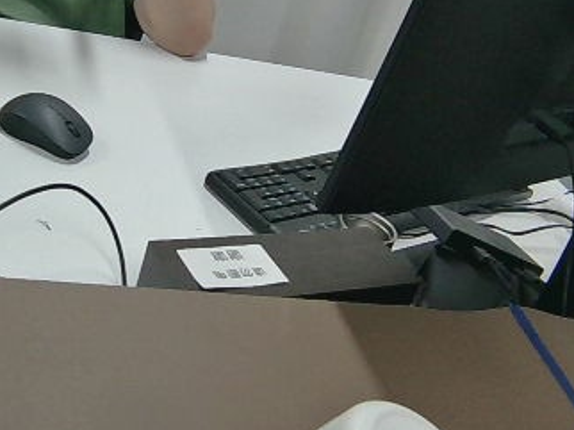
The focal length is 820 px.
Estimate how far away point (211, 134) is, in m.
0.995
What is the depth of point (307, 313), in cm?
56.4
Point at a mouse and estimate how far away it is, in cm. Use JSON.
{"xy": [43, 122], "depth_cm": 86.0}
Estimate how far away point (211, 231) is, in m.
0.813
